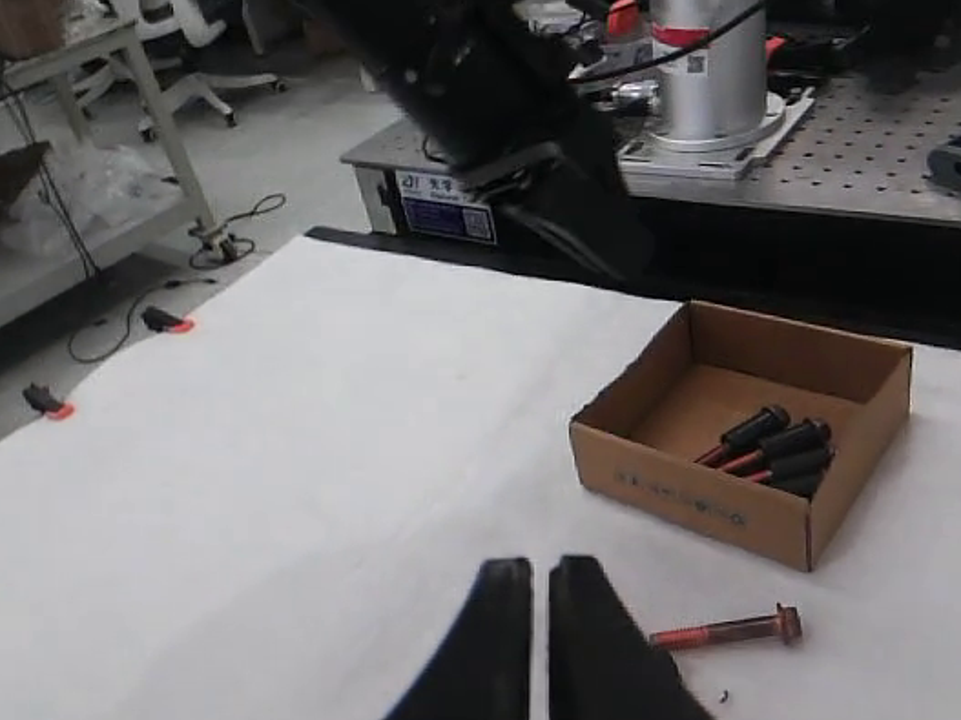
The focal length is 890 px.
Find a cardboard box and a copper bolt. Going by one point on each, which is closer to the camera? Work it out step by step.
Cardboard box: at (721, 361), depth ≈ 62.0 cm
Copper bolt: at (783, 626), depth ≈ 43.4 cm
Compare the depths: 43.4 < 62.0
Answer: copper bolt
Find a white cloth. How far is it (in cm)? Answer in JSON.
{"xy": [203, 575], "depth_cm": 55.9}
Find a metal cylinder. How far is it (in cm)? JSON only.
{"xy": [717, 86], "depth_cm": 73.0}
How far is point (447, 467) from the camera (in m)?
0.597
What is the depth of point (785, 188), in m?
0.705
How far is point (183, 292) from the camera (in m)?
2.466
